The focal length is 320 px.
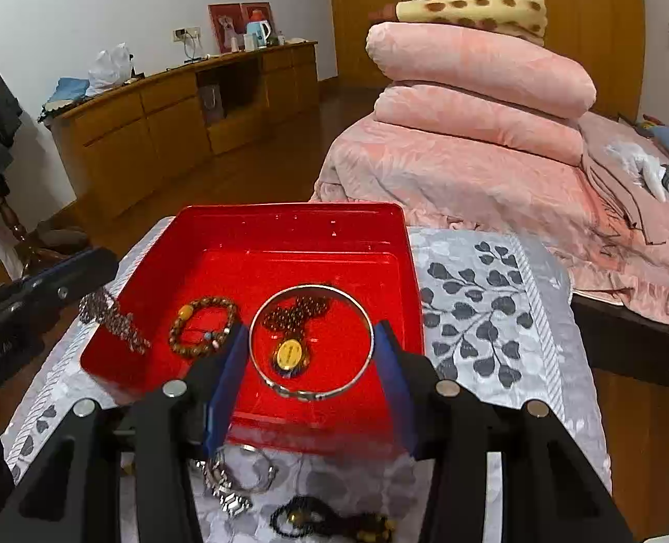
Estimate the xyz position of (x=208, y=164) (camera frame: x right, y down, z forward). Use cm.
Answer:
(-77.0, -65.8, 177.4)

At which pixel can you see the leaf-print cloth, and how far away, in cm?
(492,305), 29.6 cm

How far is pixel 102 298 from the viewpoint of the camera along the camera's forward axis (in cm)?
13.6

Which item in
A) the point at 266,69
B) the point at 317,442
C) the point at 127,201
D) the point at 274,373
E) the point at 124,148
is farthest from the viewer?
the point at 266,69

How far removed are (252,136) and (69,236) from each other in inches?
52.51

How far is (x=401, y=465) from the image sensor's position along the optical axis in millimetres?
194

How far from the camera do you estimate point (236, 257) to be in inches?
14.55

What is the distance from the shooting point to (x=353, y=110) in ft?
8.304

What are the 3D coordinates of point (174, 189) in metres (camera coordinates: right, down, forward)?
(-0.882, -0.447, 1.558)

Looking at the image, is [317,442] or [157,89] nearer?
[317,442]

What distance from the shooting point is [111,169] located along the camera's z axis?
47.14 inches

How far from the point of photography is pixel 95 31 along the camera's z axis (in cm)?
102.6

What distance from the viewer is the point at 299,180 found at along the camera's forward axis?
1580mm

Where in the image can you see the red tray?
(353,243)

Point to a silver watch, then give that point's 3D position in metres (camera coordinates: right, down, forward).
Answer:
(227, 486), at (-0.071, 0.153, 0.176)

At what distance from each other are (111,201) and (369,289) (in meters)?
1.510

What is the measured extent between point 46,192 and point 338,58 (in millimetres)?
3484

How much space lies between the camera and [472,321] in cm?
28.3

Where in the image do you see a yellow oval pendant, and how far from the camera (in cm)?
(289, 355), 25.8 cm

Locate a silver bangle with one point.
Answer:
[310, 341]

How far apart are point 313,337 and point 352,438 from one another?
0.124 m

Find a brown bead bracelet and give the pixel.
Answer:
[202, 334]

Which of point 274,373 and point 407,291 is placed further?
point 407,291
